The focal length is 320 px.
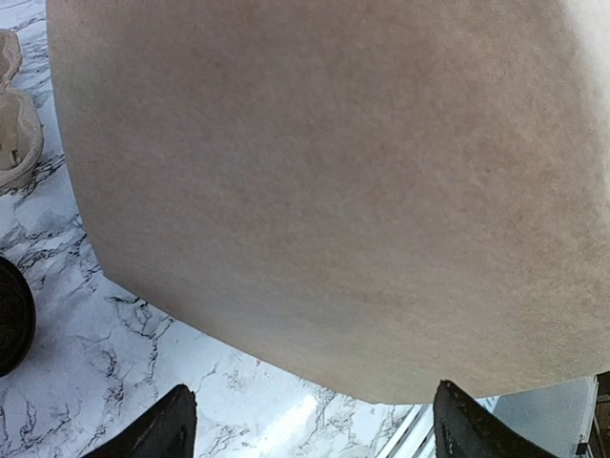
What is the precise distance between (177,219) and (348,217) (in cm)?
5.9

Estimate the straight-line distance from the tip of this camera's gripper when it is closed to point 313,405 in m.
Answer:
0.176

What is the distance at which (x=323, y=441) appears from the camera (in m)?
0.235

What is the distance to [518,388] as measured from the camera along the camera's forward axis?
5.63 inches

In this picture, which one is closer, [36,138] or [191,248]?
[191,248]

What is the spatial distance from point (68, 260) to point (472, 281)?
0.850 ft

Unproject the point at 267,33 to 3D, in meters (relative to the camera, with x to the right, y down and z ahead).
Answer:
(-0.007, -0.032, 0.044)

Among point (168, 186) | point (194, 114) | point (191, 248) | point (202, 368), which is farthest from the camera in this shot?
point (202, 368)

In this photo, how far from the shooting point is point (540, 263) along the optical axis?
0.210ft

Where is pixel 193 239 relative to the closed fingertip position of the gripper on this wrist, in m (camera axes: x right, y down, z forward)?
(-0.042, -0.052, 0.014)

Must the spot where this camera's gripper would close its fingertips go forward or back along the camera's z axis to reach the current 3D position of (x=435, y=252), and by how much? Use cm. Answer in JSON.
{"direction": "back", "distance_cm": 1.8}

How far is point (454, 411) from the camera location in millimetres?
76

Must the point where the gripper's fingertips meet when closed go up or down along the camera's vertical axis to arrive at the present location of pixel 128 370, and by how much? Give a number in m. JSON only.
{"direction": "down", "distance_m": 0.044}

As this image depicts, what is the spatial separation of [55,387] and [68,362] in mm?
22

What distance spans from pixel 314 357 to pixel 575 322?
0.144 metres

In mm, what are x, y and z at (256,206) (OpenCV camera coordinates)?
(-14, -7, 82)

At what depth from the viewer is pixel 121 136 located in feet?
0.241

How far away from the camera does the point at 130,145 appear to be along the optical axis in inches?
2.97

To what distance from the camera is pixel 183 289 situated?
0.521 feet

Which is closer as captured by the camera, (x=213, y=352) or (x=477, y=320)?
(x=477, y=320)

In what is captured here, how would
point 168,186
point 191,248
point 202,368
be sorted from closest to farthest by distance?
1. point 168,186
2. point 191,248
3. point 202,368

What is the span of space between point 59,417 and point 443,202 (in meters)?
0.259

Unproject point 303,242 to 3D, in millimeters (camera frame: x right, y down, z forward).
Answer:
(-2, 2, 89)

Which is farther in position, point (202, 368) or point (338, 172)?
point (202, 368)

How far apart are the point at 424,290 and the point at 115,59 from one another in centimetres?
10.0

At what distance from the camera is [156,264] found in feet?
0.467

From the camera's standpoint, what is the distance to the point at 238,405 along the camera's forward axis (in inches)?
8.64
